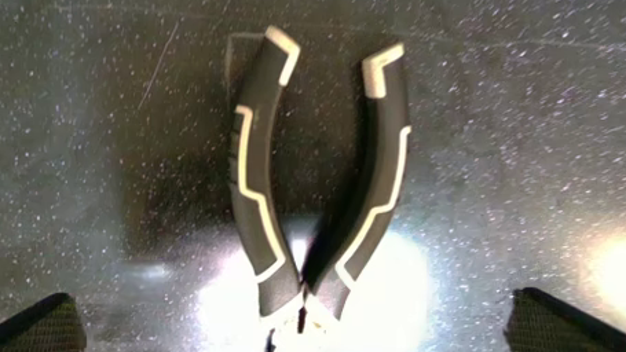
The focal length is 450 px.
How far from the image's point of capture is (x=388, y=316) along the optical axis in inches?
6.69

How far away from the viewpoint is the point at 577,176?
0.567 ft

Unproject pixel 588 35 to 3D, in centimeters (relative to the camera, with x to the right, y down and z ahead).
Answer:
(9.9, -5.1, 16.4)

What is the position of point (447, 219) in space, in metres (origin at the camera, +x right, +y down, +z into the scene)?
(0.049, 0.016, 0.168)

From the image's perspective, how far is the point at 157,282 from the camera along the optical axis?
0.15 meters

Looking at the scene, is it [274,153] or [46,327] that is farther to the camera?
[274,153]

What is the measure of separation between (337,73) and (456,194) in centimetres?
6.2

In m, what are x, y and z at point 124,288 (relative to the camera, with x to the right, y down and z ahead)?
(-0.066, 0.039, 0.152)

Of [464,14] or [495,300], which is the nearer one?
[464,14]

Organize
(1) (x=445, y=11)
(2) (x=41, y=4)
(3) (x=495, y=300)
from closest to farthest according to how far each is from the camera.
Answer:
(2) (x=41, y=4), (1) (x=445, y=11), (3) (x=495, y=300)

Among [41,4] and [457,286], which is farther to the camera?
[457,286]

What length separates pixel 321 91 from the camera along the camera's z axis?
0.15m

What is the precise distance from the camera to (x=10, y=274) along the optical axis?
0.477 ft

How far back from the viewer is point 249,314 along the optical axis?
16.1 cm

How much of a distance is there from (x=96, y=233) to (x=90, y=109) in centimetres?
4.2

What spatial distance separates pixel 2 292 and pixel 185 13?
0.371ft

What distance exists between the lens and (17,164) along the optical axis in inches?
5.50

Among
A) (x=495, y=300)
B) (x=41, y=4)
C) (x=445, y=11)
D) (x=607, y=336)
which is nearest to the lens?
(x=607, y=336)

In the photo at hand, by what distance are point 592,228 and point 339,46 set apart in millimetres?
120

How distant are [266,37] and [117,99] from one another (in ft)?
0.17

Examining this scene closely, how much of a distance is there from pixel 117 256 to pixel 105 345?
0.03 meters

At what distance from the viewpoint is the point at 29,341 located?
0.08m

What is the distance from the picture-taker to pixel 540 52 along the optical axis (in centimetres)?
16.2
